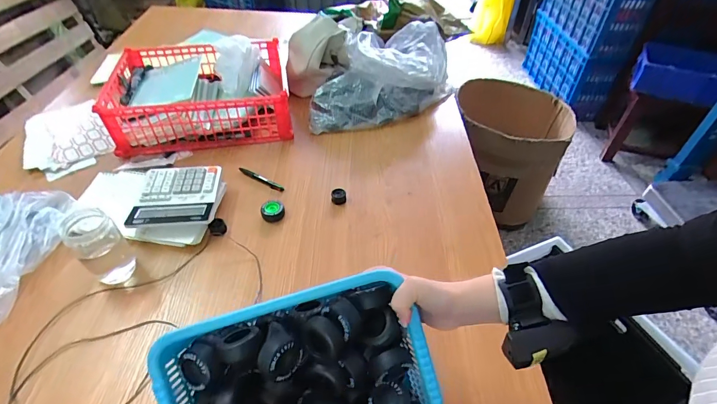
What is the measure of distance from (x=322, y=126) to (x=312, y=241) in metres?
0.383

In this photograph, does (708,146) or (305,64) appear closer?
(305,64)

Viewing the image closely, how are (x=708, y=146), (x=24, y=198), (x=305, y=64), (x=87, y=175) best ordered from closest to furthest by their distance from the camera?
(x=24, y=198), (x=87, y=175), (x=305, y=64), (x=708, y=146)

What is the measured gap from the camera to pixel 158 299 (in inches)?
27.69

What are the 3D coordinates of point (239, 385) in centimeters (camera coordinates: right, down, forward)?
(-14.4, 22.2, 45.4)

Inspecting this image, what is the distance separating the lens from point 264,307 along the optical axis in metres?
0.429

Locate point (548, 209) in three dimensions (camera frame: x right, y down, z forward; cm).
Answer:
(89.3, 3.8, 176.2)

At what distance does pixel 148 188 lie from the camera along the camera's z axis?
81.6cm

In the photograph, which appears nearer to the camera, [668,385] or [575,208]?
[668,385]

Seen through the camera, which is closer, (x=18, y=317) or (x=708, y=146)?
(x=18, y=317)

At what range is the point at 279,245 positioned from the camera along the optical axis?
0.805m

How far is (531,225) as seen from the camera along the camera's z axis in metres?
1.676

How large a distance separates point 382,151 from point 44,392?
2.737 feet

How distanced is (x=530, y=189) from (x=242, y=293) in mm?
1222

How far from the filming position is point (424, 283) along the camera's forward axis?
1.375 ft

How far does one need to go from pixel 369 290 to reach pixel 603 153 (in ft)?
6.466

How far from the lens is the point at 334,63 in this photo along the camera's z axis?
1.115 metres

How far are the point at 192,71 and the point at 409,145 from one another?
0.691 metres

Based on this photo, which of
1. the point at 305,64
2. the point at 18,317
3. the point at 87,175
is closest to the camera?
the point at 18,317

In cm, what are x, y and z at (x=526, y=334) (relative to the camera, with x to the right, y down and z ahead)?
(17.7, 14.0, 39.5)

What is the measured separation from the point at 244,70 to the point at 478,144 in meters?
0.813

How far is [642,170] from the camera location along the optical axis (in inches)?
72.95

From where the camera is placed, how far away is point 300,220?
836 millimetres
